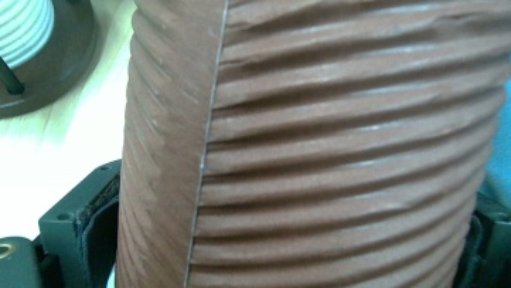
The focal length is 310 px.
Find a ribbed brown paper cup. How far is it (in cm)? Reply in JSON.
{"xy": [324, 185], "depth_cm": 4.7}
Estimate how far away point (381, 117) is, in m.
0.04
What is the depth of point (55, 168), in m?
0.16
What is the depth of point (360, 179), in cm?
4.7
